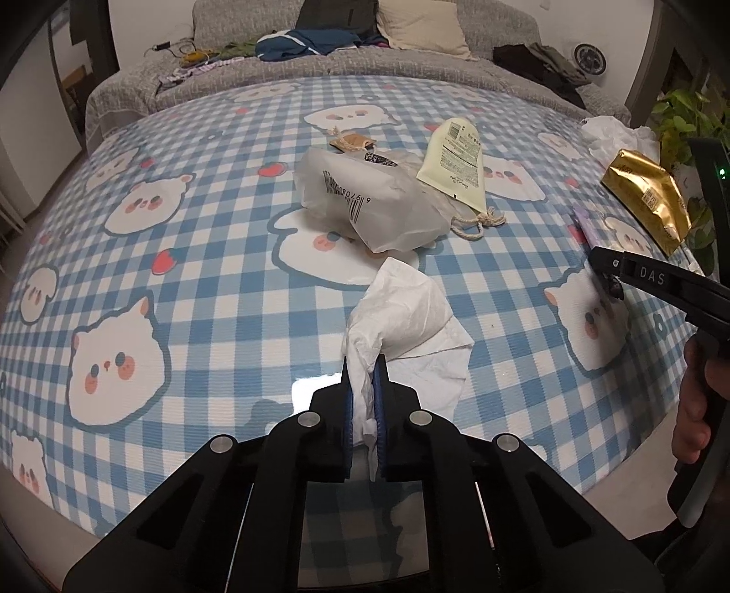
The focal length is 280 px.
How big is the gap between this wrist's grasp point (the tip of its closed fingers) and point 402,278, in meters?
0.053

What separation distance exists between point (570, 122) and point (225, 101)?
71.3 centimetres

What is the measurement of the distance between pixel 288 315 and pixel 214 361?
0.156ft

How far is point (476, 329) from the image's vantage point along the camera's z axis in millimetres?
147

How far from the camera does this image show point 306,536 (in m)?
0.090

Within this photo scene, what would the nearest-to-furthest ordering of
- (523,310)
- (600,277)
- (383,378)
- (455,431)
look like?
(455,431)
(383,378)
(523,310)
(600,277)

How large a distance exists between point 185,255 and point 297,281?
8.7 cm

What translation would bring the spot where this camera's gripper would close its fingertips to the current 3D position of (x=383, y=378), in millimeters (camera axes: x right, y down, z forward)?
(8, -6, -30)

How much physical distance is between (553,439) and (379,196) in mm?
165

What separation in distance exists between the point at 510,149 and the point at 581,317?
22.3 centimetres

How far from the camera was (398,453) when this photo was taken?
67 mm

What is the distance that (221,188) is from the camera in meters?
0.201

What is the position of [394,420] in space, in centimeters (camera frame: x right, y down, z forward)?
(1.0, 3.7, 8.0)

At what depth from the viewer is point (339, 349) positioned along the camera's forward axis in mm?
138

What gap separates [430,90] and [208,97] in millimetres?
385

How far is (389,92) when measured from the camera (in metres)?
0.334

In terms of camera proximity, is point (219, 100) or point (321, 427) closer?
point (321, 427)

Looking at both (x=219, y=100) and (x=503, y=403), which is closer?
(x=503, y=403)

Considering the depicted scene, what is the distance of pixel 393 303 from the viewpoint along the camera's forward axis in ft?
0.421

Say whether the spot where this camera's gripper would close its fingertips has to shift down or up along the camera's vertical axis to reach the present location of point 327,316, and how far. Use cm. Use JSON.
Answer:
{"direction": "up", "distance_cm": 2.6}

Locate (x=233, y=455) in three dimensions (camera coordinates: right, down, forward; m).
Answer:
(-0.035, 0.042, 0.061)

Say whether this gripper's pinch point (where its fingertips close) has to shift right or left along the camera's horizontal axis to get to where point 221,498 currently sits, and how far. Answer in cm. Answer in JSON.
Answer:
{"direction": "left", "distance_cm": 3.4}

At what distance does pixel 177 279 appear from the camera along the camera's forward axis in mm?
154

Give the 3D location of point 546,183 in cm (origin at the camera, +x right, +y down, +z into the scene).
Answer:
(20.0, -12.6, 23.8)

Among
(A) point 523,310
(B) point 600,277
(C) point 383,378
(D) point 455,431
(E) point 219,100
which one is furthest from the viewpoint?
(E) point 219,100

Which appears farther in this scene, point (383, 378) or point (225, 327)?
point (225, 327)

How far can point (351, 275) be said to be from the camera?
6.33 inches
